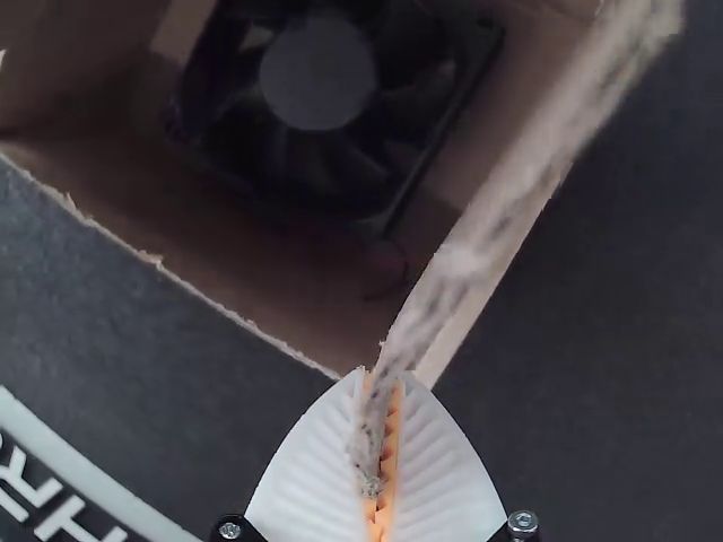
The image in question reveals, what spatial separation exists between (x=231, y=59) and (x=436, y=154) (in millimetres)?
81

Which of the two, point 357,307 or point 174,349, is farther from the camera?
point 174,349

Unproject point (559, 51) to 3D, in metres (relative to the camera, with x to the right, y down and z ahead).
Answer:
(0.069, -0.085, 0.203)

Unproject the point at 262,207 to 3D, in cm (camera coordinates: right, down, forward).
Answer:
(-4.0, -2.9, 22.8)

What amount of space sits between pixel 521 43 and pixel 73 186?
0.530ft

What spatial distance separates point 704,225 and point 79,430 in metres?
0.32

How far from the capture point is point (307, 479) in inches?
4.47

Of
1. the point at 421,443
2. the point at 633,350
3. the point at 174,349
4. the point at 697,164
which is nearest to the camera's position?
the point at 421,443

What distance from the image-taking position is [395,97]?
196 mm

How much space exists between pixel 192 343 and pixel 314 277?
9.2cm

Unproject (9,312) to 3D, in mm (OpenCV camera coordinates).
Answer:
(-203, 16, 294)

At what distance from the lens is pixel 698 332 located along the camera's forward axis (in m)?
0.21

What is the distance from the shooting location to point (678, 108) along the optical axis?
198 millimetres

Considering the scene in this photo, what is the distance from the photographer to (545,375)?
0.23 metres

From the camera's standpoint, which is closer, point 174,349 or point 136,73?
point 136,73

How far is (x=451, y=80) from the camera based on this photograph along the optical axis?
0.644 ft

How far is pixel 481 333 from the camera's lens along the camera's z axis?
23.5 cm

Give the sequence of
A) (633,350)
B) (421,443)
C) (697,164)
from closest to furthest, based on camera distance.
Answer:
(421,443) < (697,164) < (633,350)

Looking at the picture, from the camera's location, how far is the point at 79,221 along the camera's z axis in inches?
10.54

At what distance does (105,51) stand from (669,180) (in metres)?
0.22

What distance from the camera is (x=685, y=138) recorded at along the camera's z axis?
200 mm

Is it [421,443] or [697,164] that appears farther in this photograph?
[697,164]

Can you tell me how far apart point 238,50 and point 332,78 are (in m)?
0.04
